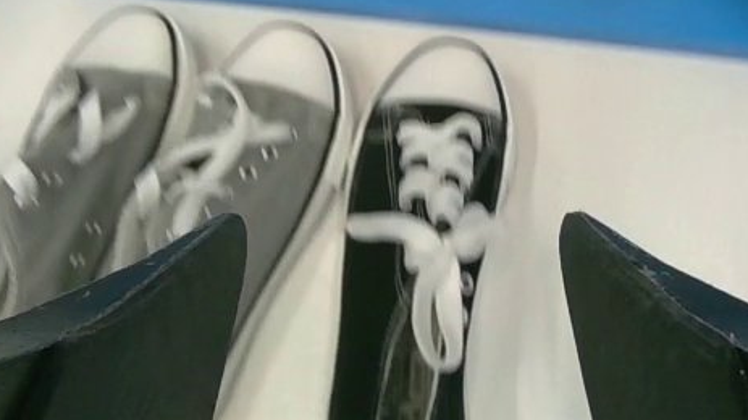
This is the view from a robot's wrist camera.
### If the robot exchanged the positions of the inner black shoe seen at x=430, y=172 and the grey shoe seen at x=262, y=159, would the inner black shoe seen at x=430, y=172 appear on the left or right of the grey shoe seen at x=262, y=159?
left

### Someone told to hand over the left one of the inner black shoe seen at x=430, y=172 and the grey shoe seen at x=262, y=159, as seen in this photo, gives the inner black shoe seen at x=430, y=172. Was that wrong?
yes

